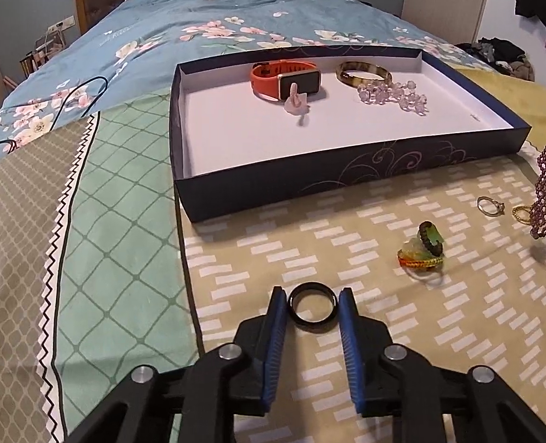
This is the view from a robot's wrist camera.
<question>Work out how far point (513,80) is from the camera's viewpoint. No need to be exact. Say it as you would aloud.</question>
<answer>Thirty-four centimetres.</answer>
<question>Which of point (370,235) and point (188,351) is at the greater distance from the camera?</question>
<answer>Point (370,235).</answer>
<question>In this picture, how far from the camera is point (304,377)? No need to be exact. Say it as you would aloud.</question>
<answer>Eleven centimetres.</answer>
